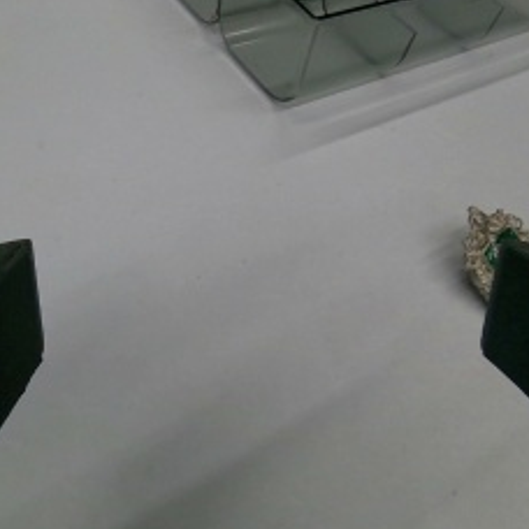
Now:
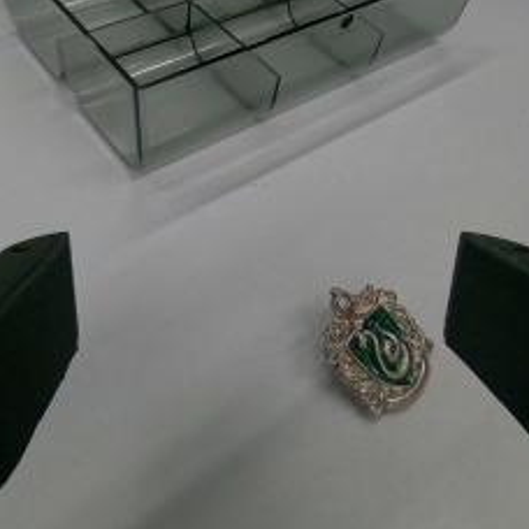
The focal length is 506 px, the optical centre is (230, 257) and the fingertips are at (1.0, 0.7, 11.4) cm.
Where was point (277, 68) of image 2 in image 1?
[413, 25]
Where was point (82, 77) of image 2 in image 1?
[238, 19]
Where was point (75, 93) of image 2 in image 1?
[224, 35]
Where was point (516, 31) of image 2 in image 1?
out of view
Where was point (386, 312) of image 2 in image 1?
[514, 233]
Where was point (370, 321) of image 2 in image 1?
[502, 237]
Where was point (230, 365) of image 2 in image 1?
[375, 264]
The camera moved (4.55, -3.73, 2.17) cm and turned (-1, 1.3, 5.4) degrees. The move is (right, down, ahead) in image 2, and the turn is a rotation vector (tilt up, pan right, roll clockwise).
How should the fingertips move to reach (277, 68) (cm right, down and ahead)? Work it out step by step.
Match in image 1: (413, 25)
Lens distortion: small
Corrected for the turn = (413, 25) rotated by (1, -1.3, -5.4) degrees = (379, 0)
Shift in x = 379 − 277 = 102 px
Pixels from centre = 379 − 230 = 149 px
Depth = (focal length × move right − pixels from centre × move ahead) ÷ shift = (506 × 4.55 − 149 × 2.17) ÷ 102 = (2302.3 − 323.33) ÷ 102 = 1978.97 ÷ 102 = 19.4 cm
Right of the camera = (x − centre x) × depth ÷ focal length = (277 − 230) × 19.4 ÷ 506 = 1.8 cm
Down from the camera = (y − centre y) × depth ÷ focal length = (68 − 257) × 19.4 ÷ 506 = -7.2 cm
From the fingertips = (right, down, depth) − fingertips = (1.8, -7.2, 19.4) − (1.0, 0.7, 11.4) = (0.8, -7.9, 8.0) cm
If I closed now, would that point be between the fingertips? no
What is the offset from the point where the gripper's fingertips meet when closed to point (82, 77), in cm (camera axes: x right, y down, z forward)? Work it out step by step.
Match in image 1: (238, 19)
Lens distortion: small
Corrected for the turn = (238, 19) rotated by (1, -1.3, -5.4) degrees = (204, 9)
Shift in x = 204 − 82 = 122 px
Pixels from centre = 204 − 230 = -26 px
Depth = (focal length × move right − pixels from centre × move ahead) ÷ shift = (506 × 4.55 − (-26) × 2.17) ÷ 122 = (2302.3 − (-56.42)) ÷ 122 = 2358.72 ÷ 122 = 19.3 cm
Right of the camera = (x − centre x) × depth ÷ focal length = (82 − 230) × 19.3 ÷ 506 = -5.6 cm
Down from the camera = (y − centre y) × depth ÷ focal length = (77 − 257) × 19.3 ÷ 506 = -6.9 cm
From the fingertips = (right, down, depth) − fingertips = (-5.6, -6.9, 19.3) − (1.0, 0.7, 11.4) = (-6.6, -7.6, 7.9) cm
If I closed now, would that point be between the fingertips? no
